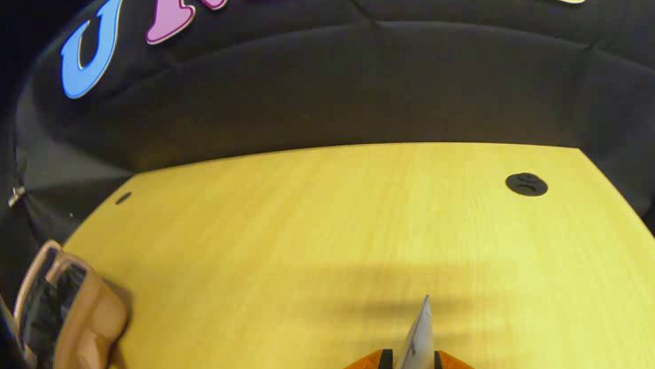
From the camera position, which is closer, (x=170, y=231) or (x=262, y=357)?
(x=262, y=357)

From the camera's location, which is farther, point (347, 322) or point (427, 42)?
point (427, 42)

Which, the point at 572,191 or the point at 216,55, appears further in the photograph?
the point at 216,55

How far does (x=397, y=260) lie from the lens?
24.3 cm

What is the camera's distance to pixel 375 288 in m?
0.222

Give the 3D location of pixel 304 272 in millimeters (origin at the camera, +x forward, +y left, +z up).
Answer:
(260, 24, -92)

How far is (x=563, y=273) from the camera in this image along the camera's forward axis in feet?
0.558

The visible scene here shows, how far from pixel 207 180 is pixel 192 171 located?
0.096 m

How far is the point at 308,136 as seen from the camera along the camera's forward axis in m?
0.512

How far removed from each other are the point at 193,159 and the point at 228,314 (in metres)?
0.490

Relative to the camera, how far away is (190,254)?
0.334m

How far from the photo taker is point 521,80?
316 millimetres

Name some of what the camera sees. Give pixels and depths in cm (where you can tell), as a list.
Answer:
- suitcase (69,333)
- small packet (412,363)
- table (334,243): 28.7 cm

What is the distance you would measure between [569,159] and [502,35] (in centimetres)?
24.2

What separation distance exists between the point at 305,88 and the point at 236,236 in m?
0.268

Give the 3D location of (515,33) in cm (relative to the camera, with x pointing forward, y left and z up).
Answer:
(27.4, -22.2, 25.0)

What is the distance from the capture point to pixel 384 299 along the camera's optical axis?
208 millimetres

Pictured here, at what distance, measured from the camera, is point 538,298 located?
160 mm
